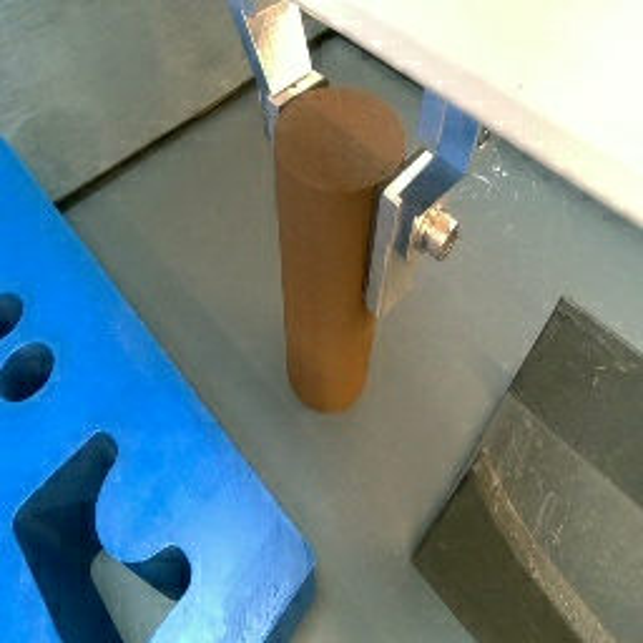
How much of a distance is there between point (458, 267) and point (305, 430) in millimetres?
118

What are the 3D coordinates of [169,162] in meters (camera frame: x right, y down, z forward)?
(-0.100, -0.085, 0.272)

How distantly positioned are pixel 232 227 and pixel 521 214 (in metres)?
0.184

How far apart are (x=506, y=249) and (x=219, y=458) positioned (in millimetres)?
195

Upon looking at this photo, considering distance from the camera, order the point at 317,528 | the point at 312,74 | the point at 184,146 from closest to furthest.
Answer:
the point at 312,74 → the point at 317,528 → the point at 184,146

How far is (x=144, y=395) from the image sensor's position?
0.442ft

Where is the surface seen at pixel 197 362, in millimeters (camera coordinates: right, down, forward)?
(-59, 15, 199)

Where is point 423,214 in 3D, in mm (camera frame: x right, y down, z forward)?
(32, -24, 116)

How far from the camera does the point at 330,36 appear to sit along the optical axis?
359mm

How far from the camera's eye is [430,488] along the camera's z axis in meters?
0.171

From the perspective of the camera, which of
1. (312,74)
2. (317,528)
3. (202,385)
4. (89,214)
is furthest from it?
(89,214)

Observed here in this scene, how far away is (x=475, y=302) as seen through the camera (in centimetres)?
21.8

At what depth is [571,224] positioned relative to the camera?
24.7cm

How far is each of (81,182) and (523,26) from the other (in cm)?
26.3

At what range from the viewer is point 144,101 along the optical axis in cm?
26.7

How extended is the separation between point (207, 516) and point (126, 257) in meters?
0.157

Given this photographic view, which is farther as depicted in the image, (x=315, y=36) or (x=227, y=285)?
(x=315, y=36)

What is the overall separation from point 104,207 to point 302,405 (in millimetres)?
166

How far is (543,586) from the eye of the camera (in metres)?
0.100

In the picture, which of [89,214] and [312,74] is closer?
[312,74]

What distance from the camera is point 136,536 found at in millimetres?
114

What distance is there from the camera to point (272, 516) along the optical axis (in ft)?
0.384

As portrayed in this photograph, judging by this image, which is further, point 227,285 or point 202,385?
point 227,285
